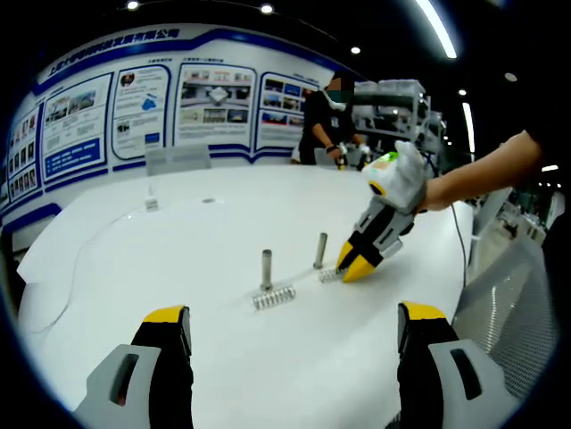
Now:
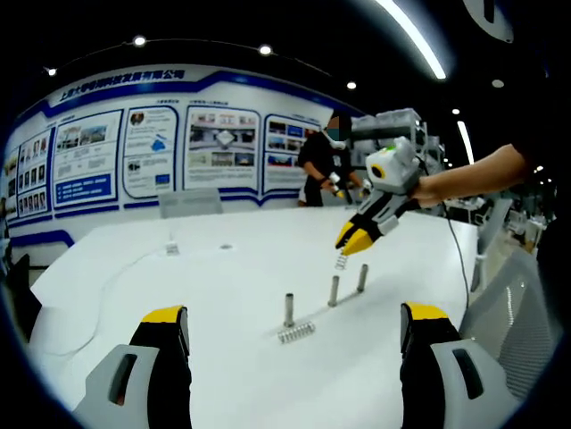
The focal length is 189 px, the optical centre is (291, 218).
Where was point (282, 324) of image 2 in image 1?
[258, 287]
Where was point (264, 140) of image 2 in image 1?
[259, 97]
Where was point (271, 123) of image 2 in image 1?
[268, 81]
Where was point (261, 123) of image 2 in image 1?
[257, 81]
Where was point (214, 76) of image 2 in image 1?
[210, 34]
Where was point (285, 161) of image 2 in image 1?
[280, 119]
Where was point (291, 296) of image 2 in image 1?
[269, 253]
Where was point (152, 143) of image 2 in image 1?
[142, 103]
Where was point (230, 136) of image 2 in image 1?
[224, 92]
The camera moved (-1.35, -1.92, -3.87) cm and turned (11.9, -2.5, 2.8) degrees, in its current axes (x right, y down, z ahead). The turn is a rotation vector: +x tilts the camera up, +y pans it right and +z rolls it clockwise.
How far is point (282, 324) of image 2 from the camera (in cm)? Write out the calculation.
Match in image 1: (258, 287)
Lens distortion: too large to triangulate
Estimated depth ≈ 25.6 cm
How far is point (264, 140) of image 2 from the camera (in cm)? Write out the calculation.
Match in image 1: (259, 97)
Lens distortion: too large to triangulate
Estimated depth ≈ 232.8 cm
